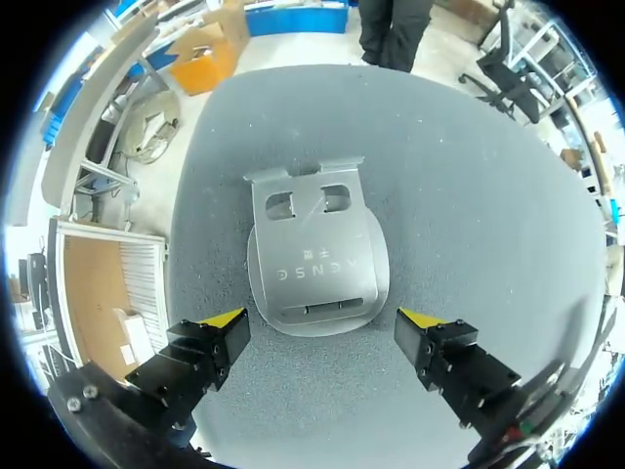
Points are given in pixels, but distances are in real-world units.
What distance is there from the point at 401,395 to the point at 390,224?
0.132 m

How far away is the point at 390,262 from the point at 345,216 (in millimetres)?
46

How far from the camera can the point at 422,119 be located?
137 millimetres

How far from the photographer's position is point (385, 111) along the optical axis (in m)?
0.137

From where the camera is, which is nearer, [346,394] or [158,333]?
[346,394]

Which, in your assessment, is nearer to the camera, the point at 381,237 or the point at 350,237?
the point at 350,237

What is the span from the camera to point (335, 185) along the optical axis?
0.108 m

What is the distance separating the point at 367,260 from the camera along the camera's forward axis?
105mm

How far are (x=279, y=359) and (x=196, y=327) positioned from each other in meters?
0.069

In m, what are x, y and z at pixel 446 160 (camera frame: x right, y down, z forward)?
(0.100, -0.065, 0.134)

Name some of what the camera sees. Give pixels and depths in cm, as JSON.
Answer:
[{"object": "stand", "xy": [312, 265], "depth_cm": 10.4}]

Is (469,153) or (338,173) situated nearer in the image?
(338,173)

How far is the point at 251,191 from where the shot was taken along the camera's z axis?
12.8 cm

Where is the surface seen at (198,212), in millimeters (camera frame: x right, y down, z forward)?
(-87, -21, 127)

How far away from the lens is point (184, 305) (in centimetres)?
12.0

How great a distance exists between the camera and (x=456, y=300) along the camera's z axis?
0.125 meters

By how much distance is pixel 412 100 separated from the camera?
0.139 metres
